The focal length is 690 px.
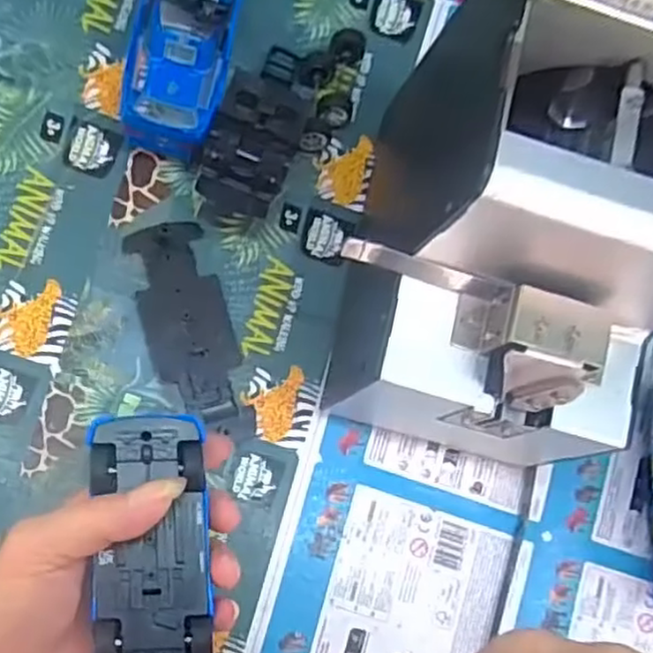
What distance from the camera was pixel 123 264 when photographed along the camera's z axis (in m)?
0.376

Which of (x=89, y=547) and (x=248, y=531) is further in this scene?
(x=248, y=531)

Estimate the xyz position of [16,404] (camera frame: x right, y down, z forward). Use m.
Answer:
(-0.160, 0.039, 0.335)

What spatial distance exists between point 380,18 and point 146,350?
9.85 inches

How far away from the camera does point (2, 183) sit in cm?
36.6

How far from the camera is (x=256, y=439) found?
1.223 feet

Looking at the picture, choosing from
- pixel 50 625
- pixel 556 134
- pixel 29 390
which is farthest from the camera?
pixel 556 134

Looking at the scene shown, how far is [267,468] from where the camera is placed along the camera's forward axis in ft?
1.216

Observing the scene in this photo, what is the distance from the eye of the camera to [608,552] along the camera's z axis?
422 mm

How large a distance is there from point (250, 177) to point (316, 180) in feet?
0.174

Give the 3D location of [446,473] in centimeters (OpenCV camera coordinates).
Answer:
(6.5, 8.5, 40.3)

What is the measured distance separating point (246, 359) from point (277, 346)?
0.78 inches

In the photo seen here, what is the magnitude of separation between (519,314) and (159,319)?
6.88 inches

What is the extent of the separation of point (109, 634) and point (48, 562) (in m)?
0.042

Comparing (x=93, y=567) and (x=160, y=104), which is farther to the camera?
(x=160, y=104)

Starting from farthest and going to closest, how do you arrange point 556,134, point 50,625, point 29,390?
point 556,134 → point 29,390 → point 50,625

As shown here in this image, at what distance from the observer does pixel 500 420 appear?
1.132ft

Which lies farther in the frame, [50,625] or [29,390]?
[29,390]

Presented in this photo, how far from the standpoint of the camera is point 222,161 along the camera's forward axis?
0.386 metres

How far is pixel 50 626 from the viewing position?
250mm

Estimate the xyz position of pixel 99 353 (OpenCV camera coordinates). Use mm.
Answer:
(-121, 14, 358)

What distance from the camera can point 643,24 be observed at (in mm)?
329

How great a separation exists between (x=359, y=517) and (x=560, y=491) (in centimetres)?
12.1
